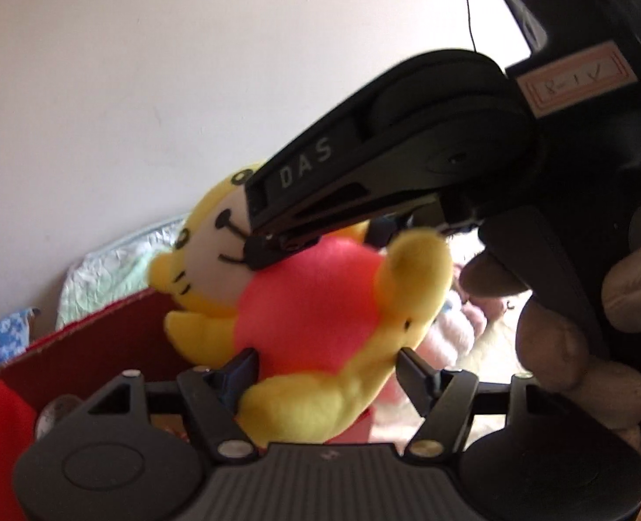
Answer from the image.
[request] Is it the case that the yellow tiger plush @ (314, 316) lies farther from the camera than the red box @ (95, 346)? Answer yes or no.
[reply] No
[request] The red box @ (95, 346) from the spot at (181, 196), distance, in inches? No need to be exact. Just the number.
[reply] 16
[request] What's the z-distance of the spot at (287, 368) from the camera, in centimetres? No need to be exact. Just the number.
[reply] 12
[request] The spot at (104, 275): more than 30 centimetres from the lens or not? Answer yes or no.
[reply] Yes
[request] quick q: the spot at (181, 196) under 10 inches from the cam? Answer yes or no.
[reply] No
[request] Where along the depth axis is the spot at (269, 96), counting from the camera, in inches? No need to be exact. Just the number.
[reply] 22
